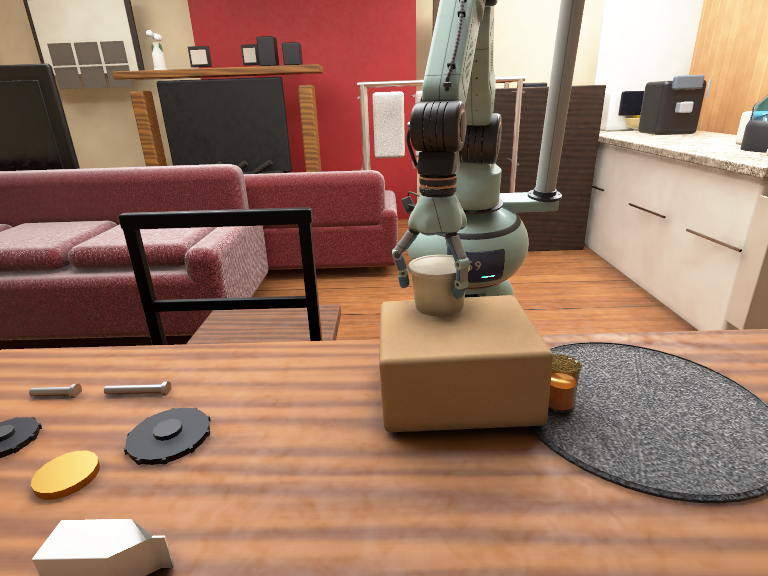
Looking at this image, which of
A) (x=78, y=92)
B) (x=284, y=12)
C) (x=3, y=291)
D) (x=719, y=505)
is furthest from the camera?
(x=78, y=92)

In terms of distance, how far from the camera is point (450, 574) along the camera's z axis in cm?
50.4

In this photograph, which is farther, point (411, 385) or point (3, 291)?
point (3, 291)

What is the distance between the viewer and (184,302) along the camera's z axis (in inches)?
48.95

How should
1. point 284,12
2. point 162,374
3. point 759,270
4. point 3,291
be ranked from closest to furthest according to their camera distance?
point 162,374 < point 759,270 < point 3,291 < point 284,12

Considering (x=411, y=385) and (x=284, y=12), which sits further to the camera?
(x=284, y=12)

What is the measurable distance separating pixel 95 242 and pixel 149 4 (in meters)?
3.138

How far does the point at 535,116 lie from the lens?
135.01 inches

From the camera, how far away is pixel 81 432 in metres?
0.743

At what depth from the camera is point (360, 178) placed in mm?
3110

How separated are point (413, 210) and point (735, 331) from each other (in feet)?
2.485

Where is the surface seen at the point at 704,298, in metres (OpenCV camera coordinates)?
(1.677, 0.055, 2.434)

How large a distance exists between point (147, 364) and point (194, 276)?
4.851ft

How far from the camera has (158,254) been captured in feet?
7.796

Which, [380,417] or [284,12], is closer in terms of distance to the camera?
[380,417]

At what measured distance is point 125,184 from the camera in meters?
2.861

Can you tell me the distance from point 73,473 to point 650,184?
321.1 centimetres

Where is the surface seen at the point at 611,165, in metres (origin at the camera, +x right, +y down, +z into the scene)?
(1.665, -0.897, 3.404)

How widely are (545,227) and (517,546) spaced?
3.507 meters

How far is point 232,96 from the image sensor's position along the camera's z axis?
3.898 metres

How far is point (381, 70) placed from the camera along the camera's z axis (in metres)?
4.407

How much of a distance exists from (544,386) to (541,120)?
3228 millimetres

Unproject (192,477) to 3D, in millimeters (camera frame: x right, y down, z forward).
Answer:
(-266, 264, 647)
